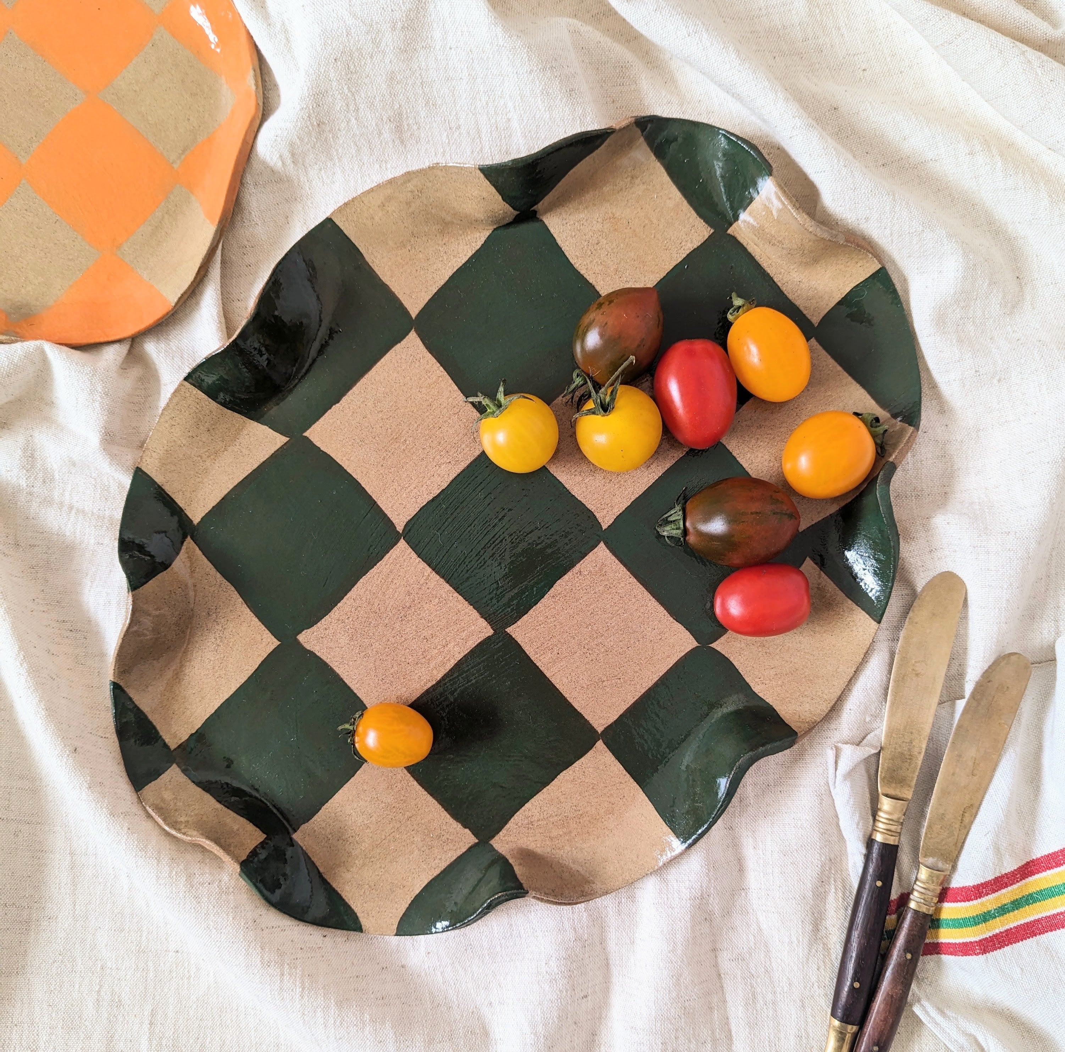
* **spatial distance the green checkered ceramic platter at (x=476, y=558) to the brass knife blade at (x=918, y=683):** 189 millimeters
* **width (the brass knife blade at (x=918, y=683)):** 21 millimeters
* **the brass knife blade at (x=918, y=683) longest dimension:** 96 millimeters
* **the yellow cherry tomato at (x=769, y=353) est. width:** 31 millimeters
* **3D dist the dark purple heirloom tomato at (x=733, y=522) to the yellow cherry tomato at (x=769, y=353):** 68 millimeters
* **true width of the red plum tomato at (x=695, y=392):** 32 millimeters
